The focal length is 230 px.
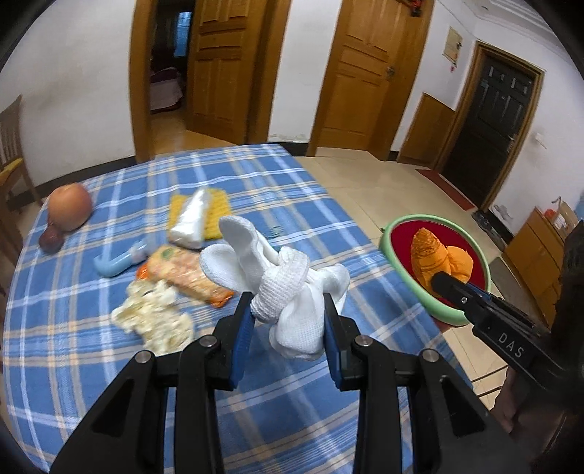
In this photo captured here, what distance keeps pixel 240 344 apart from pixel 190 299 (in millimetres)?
140

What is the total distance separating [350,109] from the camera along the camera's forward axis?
5.911ft

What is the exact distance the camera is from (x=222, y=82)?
4.789 ft

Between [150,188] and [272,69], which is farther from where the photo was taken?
[272,69]

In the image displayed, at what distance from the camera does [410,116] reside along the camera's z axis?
1.801m

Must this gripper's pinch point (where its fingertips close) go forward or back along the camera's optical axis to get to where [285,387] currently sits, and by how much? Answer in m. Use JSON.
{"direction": "forward", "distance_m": 0.024}

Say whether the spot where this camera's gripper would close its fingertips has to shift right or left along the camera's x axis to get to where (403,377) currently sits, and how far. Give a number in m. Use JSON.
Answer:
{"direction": "right", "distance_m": 0.040}

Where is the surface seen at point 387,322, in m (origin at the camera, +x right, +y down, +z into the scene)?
(0.104, 0.086, 0.211)

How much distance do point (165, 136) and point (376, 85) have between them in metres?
2.116

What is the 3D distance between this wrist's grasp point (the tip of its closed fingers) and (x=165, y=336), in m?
0.103

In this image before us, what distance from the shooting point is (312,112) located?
1.514m

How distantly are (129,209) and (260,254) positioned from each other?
27.3 cm

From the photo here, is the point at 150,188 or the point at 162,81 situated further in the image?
the point at 162,81

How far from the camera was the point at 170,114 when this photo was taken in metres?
2.335

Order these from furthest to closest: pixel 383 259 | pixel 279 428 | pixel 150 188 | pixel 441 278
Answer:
pixel 150 188
pixel 383 259
pixel 441 278
pixel 279 428

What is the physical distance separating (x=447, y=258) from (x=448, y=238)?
12.71 inches

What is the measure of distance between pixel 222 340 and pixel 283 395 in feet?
0.379

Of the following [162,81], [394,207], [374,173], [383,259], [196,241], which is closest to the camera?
[196,241]

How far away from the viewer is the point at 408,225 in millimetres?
416

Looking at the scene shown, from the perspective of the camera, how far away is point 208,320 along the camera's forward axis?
0.185 metres

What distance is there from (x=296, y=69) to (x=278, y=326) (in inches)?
64.90

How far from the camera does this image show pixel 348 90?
1632 mm

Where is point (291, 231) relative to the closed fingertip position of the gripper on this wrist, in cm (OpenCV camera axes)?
(0.2, -4.7, 15.2)

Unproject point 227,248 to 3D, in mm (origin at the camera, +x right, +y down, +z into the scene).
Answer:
(-33, 4, 116)

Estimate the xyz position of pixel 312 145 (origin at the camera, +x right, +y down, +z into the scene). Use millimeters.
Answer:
(196, -797, 1739)

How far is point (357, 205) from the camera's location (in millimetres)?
1394

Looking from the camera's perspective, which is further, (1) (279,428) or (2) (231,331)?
(1) (279,428)
